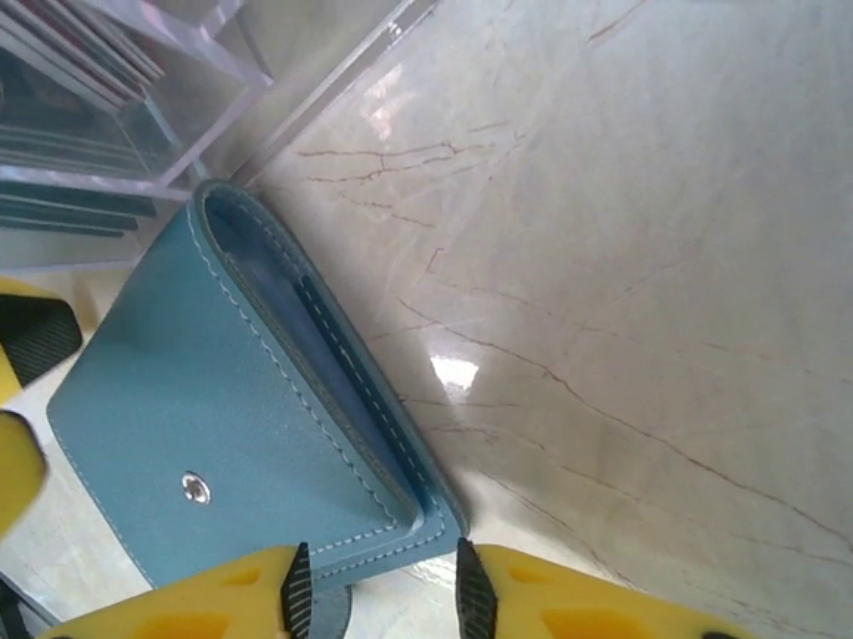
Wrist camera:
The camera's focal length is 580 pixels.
can u tell if the wallet at (228,421) is left or right of gripper
A) left
B) right

A) left

How far must the jaws travel forward to reach the level of the wallet at (228,421)?
A) 1.2 inches
B) 0.3 inches
C) 2.2 inches
D) 0.6 inches

A) 1.2 inches

up or down in the cam view to aim at the wallet at (228,421)
A) down
B) up

B) up

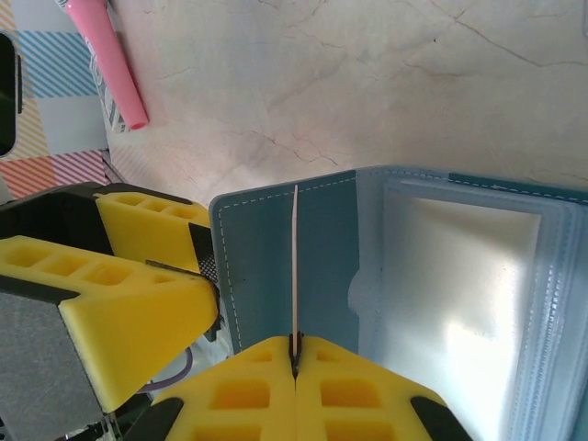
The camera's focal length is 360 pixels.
can u tell if the wallet is left or right of gripper
A) left
B) right

B) right

How far must the jaws travel forward to reach the level of the card holder at (489,254)?
A) 1.5 inches
B) 0.3 inches
C) 0.8 inches
D) 0.5 inches

A) 1.5 inches

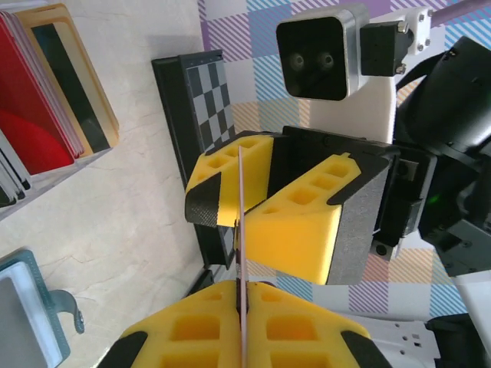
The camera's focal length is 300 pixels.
can u tell if the red credit card is left or right of gripper
A) left
B) right

A) left

How far must the jaws travel forward to reach the level of the red credit card?
A) 1.5 inches
B) 2.6 inches
C) 4.3 inches

C) 4.3 inches

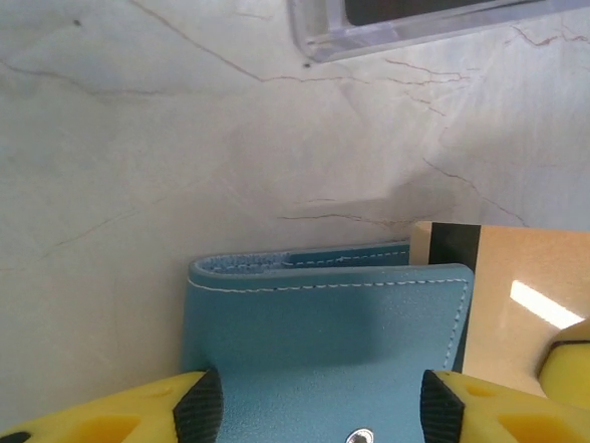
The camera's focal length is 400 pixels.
can u tell if the small metal snap stud is left or right of gripper
A) right
B) left

A) right

How far must the jaws travel forward to reach the level of the small metal snap stud?

0.3 inches

